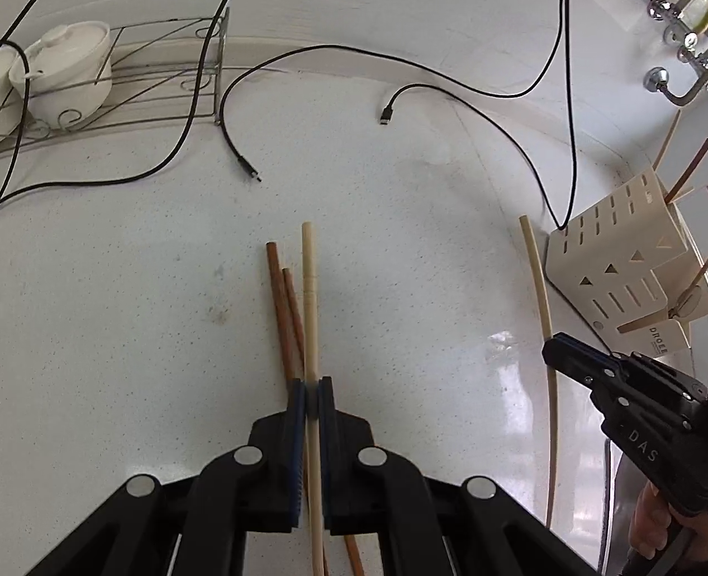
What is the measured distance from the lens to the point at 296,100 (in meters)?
0.311

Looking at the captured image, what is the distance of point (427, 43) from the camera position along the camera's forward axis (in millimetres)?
328

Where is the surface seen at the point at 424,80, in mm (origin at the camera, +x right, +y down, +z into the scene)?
(97, -265, 375)

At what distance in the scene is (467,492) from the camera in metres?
0.060

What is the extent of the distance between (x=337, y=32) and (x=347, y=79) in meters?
0.062

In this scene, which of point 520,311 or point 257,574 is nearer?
point 257,574

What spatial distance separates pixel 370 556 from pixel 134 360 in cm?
21.5

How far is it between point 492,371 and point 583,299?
0.162 m

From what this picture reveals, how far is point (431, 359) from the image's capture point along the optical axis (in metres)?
0.260

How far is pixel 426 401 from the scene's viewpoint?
0.810ft

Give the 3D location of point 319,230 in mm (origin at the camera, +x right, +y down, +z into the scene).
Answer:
(-27, -45, 265)

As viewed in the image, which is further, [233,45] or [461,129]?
[461,129]

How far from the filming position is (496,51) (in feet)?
1.109

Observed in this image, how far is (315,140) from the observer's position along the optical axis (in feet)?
0.979

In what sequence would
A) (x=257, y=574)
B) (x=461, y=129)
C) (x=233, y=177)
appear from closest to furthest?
(x=257, y=574)
(x=233, y=177)
(x=461, y=129)

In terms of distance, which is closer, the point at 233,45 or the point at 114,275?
the point at 114,275

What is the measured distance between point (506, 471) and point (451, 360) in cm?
11.8

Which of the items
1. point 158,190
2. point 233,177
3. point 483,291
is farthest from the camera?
point 483,291

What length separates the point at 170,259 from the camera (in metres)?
0.217

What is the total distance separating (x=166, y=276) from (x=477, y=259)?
26.8cm

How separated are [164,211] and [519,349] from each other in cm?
33.0

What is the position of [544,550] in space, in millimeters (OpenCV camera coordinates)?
(37, 47, 42)

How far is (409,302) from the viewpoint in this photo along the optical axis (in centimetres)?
27.1
